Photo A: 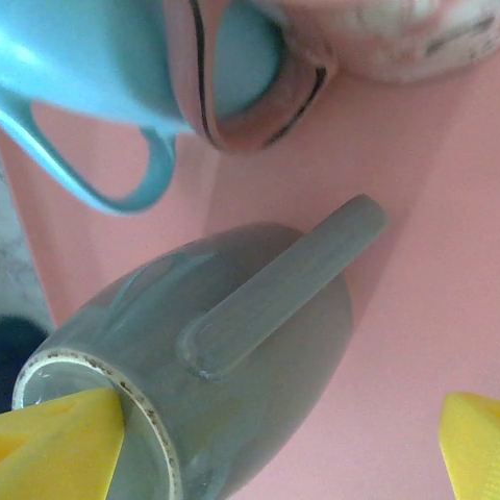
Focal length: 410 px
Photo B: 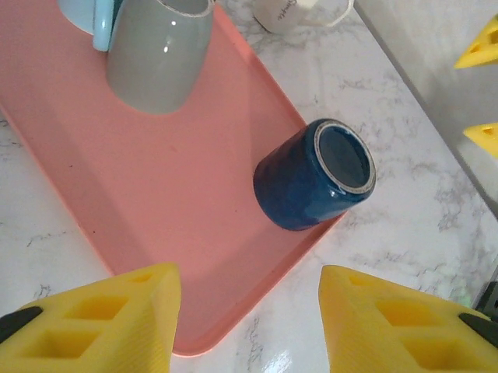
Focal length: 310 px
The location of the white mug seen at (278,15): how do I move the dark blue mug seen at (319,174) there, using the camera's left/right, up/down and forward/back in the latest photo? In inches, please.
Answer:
Left 0.6 inches; up 8.5 inches; forward 6.2 inches.
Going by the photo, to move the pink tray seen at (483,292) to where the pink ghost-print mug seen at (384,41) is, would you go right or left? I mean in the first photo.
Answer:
Left.
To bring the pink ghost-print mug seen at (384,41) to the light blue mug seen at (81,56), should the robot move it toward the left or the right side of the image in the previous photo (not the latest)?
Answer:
Left.
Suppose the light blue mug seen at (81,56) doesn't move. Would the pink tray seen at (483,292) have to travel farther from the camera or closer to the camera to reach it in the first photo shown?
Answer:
Closer.
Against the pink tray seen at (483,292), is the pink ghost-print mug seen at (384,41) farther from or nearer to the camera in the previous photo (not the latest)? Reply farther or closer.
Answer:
Closer.
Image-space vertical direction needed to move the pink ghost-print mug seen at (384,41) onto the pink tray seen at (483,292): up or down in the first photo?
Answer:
Down.
